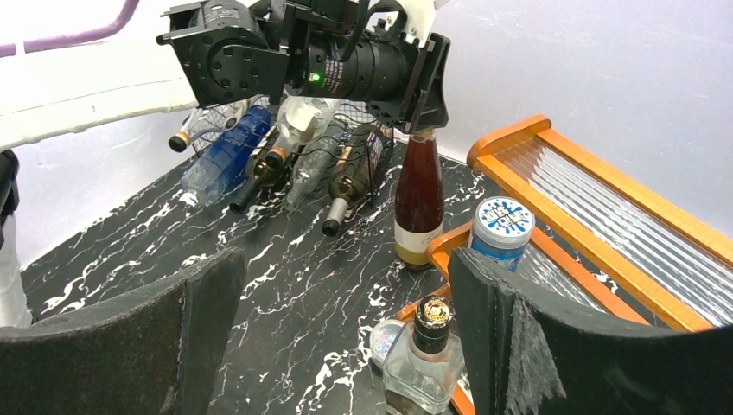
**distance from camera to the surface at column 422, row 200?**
50.8 centimetres

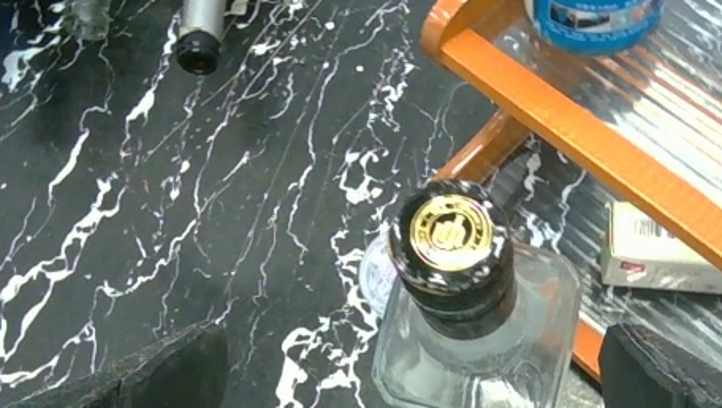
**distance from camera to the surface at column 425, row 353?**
21.2 centimetres

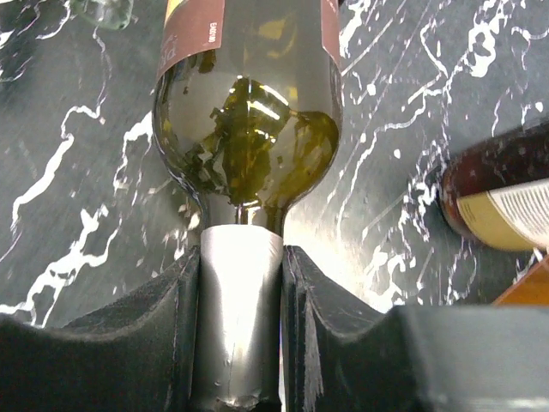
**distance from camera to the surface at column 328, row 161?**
14.2 centimetres

